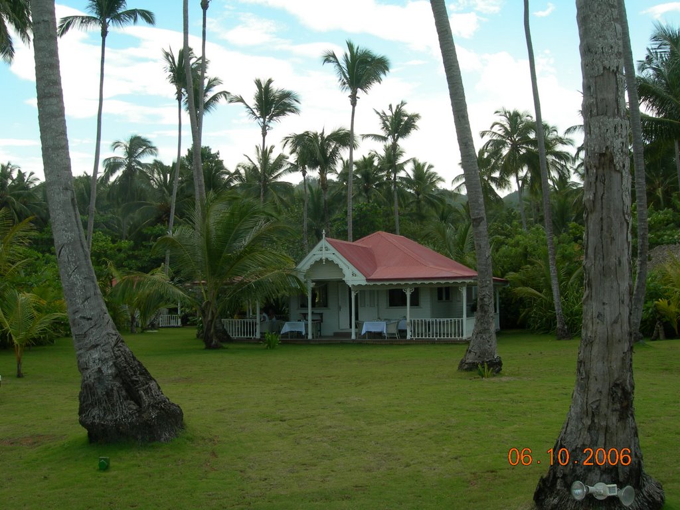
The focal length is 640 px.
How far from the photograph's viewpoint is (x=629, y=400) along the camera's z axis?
5.29 metres

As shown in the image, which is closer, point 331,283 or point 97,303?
point 97,303

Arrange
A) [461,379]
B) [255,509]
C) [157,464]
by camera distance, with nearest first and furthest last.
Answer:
[255,509] → [157,464] → [461,379]

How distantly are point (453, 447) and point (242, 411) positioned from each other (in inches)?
143

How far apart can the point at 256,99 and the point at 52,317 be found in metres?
24.1

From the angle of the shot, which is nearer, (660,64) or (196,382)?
(196,382)

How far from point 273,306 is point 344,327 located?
4559 millimetres

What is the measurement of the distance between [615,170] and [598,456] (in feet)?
7.68

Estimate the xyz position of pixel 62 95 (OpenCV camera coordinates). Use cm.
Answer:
(-362, -207, 838)

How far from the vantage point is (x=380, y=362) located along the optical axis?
17.4m

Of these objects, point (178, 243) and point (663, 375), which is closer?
point (663, 375)

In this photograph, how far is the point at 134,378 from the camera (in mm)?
7898

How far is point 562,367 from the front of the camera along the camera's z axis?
14875 millimetres

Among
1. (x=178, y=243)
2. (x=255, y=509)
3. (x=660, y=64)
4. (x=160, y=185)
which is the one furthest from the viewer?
(x=160, y=185)

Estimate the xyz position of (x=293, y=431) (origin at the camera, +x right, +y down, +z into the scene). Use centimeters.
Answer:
(-64, 240, 876)

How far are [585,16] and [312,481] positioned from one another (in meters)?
5.20

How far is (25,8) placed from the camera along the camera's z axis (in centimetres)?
1892

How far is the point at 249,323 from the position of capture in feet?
86.3

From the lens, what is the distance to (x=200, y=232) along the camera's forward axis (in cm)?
2105

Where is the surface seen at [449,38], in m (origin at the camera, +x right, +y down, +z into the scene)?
(2.27, -4.47, 13.29)

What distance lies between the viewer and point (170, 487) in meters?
6.66

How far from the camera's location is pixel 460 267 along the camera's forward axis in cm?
2711

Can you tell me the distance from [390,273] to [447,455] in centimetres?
1762
